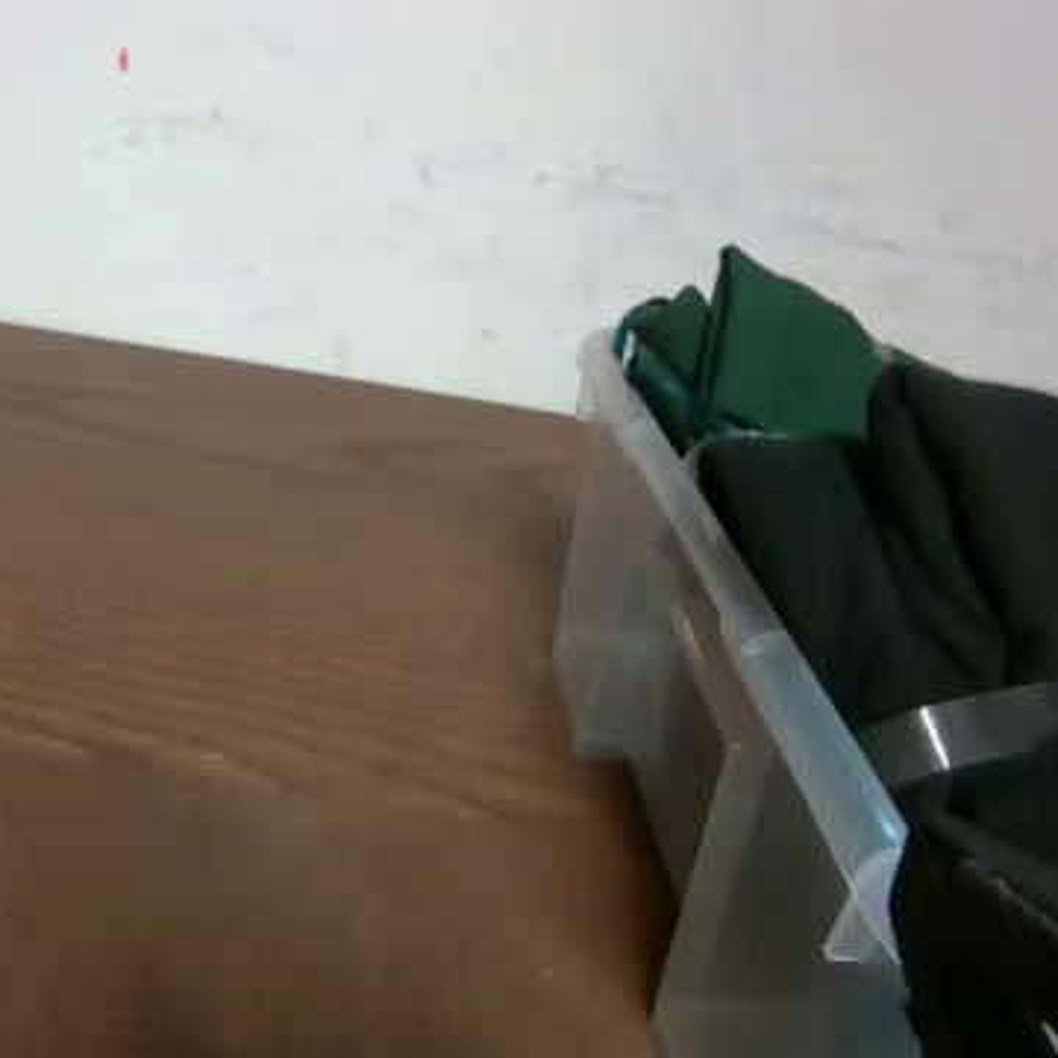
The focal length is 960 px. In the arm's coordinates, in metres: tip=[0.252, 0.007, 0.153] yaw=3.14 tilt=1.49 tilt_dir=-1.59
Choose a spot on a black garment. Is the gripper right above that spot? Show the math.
Black garment: pixel (971, 556)
Spot straight below the gripper: below the image
Error right in the image ≈ 0.119 m
Error up in the image ≈ 0.101 m
Image right, in the arm's axes = (cos(yaw), sin(yaw)) = (cos(3.14), sin(3.14)) = (-1.000, 0.002)
Image up, in the arm's axes = (-sin(yaw), cos(yaw)) = (-0.002, -1.000)
Move = error right × image right + error up × image up = 0.119 × (-1.000, 0.002) + 0.101 × (-0.002, -1.000) = (-0.119, -0.101) m
Target = tip + move = (0.252, 0.007) + (-0.119, -0.101) = (0.133, -0.094) m
Length of the move = √((-0.119)² + (-0.101)²) = 0.156 m
Lined up (within 0.02 m)? 0.156 ≥ 0.02, so no
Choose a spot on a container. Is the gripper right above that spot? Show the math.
Container: pixel (780, 871)
Spot straight below the gripper: below the image
Error right in the image ≈ 0.092 m
Error up in the image ≈ 0.071 m
Image right, in the arm's axes = (cos(yaw), sin(yaw)) = (cos(3.14), sin(3.14)) = (-1.000, 0.002)
Image up, in the arm's axes = (-sin(yaw), cos(yaw)) = (-0.002, -1.000)
Move = error right × image right + error up × image up = 0.092 × (-1.000, 0.002) + 0.071 × (-0.002, -1.000) = (-0.092, -0.071) m
Target = tip + move = (0.252, 0.007) + (-0.092, -0.071) = (0.160, -0.064) m
Length of the move = √((-0.092)² + (-0.071)²) = 0.116 m
Lined up (within 0.02 m)? 0.116 ≥ 0.02, so no
